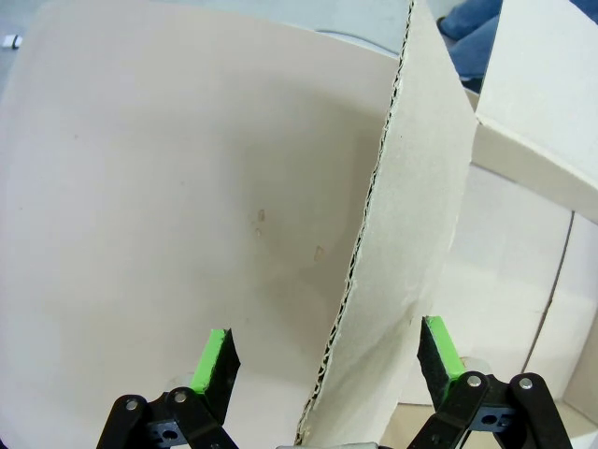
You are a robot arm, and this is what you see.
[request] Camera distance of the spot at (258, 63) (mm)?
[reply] 259 mm.
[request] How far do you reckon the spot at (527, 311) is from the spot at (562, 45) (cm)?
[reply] 28.0 cm.
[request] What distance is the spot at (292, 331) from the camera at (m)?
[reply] 0.294 m.
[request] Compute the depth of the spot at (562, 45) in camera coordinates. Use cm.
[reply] 16.4 cm.
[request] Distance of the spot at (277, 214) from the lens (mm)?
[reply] 278 mm.
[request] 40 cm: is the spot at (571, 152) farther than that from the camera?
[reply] No.
